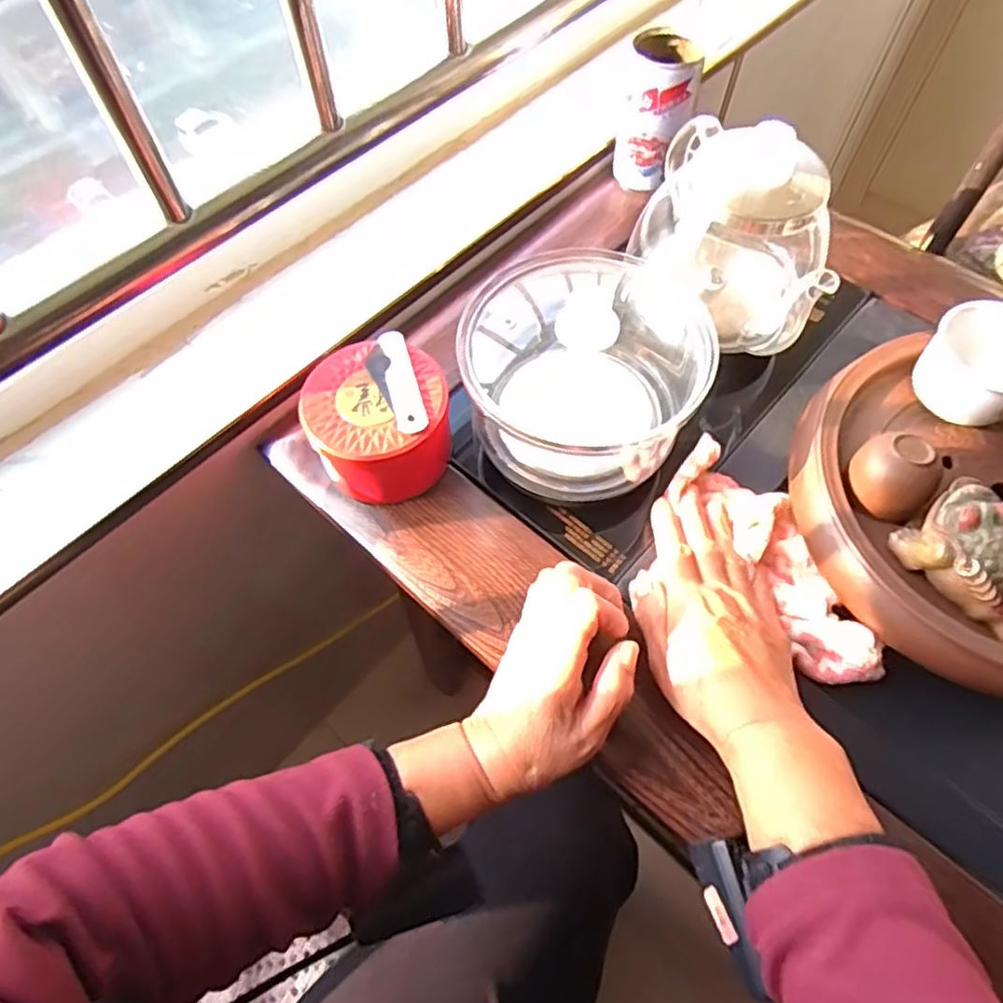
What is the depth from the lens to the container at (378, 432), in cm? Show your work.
Opposite edges: (379, 335), (379, 505)
Actual size parallel to the image plane ≈ 12.3 cm
Apparent size = 505 − 335 = 170 px
Focal length ≈ 660 px
Distance from the camera = focal length × actual size ÷ apparent size = 660 × 12.3 ÷ 170 = 47.8 cm
